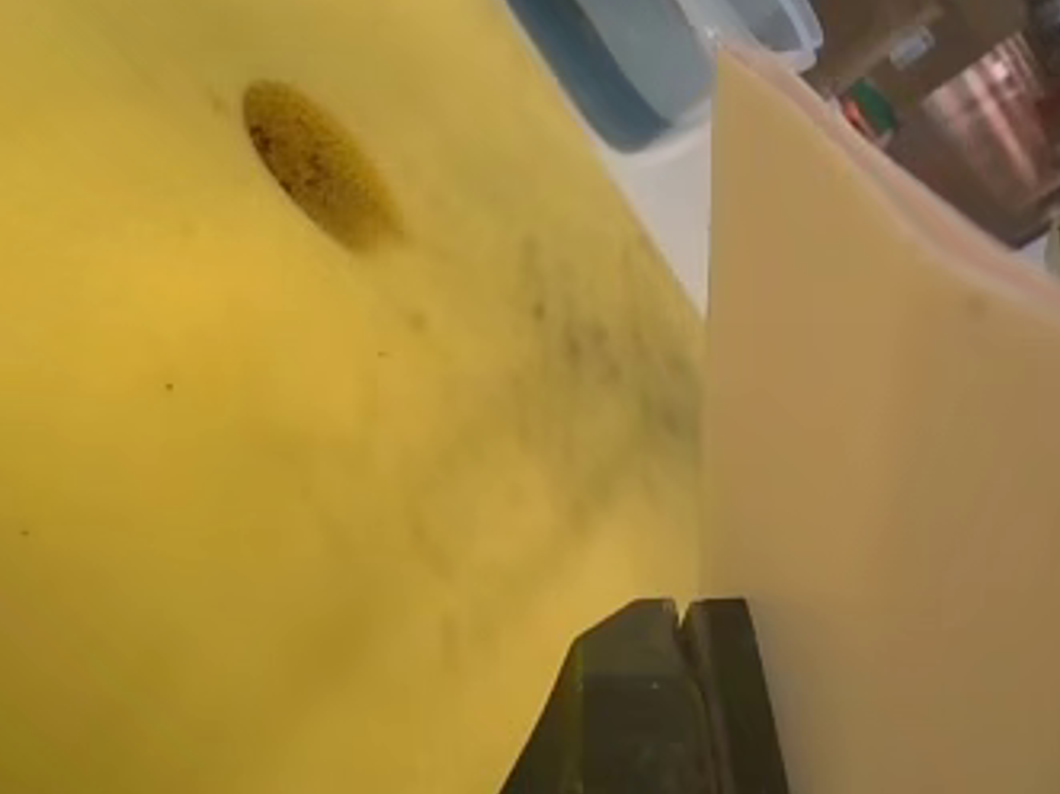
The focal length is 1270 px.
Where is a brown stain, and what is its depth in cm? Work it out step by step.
Location: (305, 145)
Edge pixels: (257, 84), (379, 241)
Apparent size = sqrt((379 - 257)^2 + (241 - 84)^2) = 199 px
True size ≈ 3.8 cm
Depth = focal length * true size / apparent size = 1270 * 3.8 / 199 = 24.3 cm
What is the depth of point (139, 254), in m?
0.199
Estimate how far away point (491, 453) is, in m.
0.256
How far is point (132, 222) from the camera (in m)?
0.201
